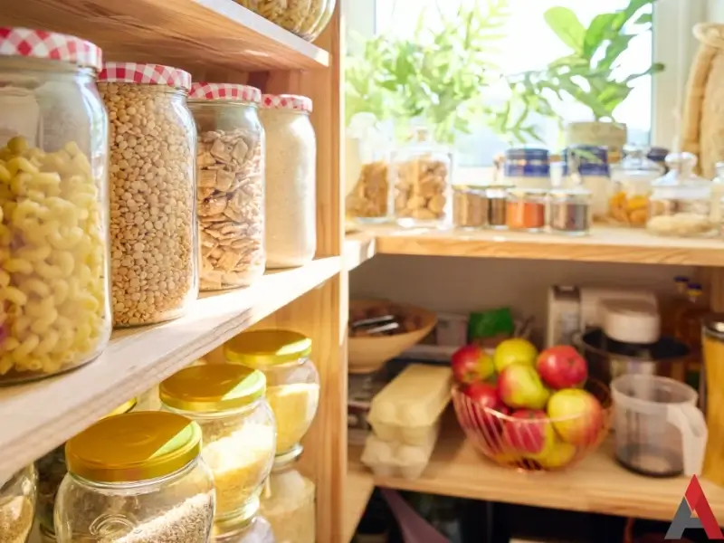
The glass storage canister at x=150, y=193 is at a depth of 37.8 inches.
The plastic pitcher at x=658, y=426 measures 5.7 inches across.
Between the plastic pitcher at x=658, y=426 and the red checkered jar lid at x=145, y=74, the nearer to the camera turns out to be the red checkered jar lid.
